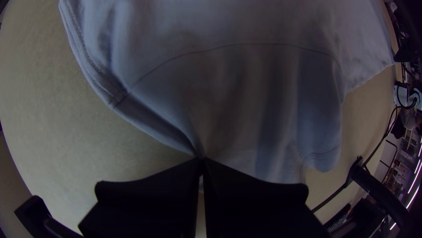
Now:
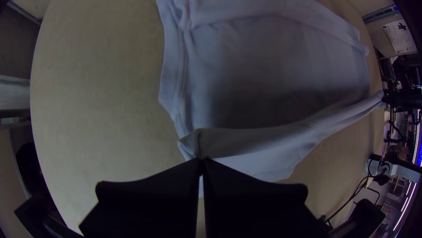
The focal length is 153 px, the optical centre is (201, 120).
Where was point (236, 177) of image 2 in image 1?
on the gripper
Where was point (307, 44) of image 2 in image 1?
out of view
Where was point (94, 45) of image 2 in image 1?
out of view
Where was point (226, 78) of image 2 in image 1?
out of view
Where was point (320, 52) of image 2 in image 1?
out of view
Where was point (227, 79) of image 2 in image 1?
out of view
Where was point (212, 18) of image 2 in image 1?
out of view
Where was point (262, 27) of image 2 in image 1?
out of view
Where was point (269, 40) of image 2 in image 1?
out of view
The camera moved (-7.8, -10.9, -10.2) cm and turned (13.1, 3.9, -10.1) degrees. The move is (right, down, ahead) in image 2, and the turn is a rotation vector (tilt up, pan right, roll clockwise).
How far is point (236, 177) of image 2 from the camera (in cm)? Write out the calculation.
Match in image 1: it moves with the camera, so can't triangulate
Estimated depth ≈ 6.2 cm
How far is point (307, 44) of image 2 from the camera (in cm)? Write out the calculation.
Match in image 1: out of view, so can't triangulate
Estimated depth ≈ 19.3 cm
